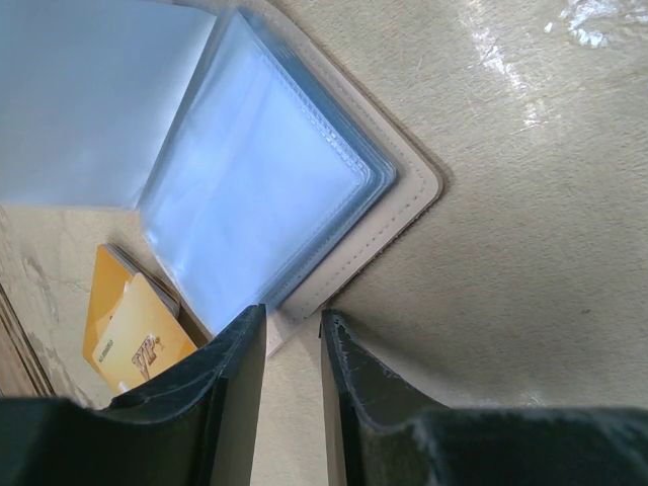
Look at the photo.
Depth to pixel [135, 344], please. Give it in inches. Maybe 8.2in.
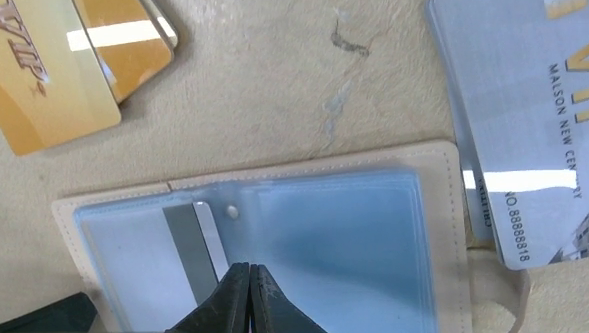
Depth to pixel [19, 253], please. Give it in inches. Maybe 7.7in.
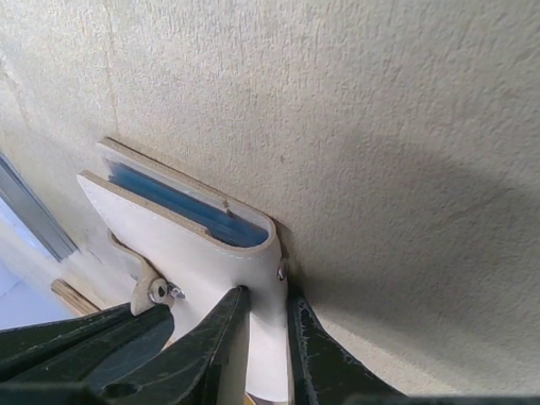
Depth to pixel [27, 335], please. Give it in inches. Maybe 6.3in.
